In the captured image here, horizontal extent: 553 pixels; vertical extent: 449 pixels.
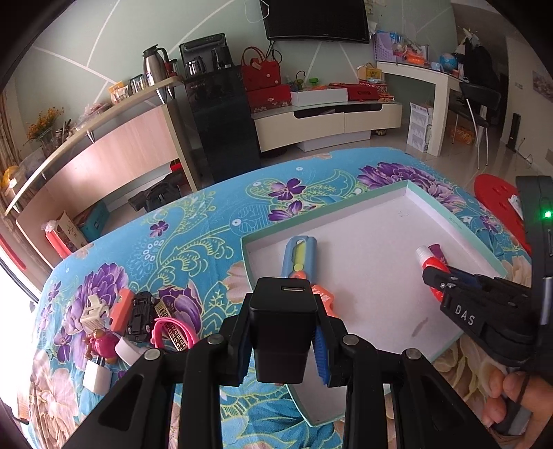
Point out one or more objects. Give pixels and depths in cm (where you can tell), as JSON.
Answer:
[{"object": "black USB charger block", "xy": [281, 328], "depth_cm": 8.9}, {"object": "shallow mint-rimmed tray", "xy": [456, 225], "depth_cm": 23.0}, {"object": "white plug adapter", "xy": [92, 311]}, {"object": "white charger cube", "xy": [97, 375]}, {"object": "black toy car", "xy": [140, 316], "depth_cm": 21.3}, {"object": "blue utility knife", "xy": [299, 252], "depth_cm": 25.2}]

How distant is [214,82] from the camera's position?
845 millimetres

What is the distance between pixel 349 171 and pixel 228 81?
0.961 m

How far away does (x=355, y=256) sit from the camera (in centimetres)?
25.5

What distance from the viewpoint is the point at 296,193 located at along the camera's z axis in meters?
0.360

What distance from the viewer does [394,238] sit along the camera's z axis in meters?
0.262

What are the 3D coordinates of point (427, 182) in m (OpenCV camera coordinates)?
(0.292, -0.121, 0.337)

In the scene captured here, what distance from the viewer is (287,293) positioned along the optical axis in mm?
100

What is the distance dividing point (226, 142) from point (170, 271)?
1.067 meters

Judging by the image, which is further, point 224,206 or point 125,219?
point 125,219

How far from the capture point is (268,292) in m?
0.100

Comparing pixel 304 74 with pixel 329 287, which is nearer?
pixel 329 287

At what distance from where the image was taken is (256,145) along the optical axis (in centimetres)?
120.7

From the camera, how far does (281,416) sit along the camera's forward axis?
146 mm

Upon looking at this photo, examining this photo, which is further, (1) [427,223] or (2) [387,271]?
(1) [427,223]

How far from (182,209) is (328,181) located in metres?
0.281

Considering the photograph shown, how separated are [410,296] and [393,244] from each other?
0.263 feet

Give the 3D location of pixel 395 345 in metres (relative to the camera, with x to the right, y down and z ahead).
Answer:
(0.115, 0.102, 0.172)
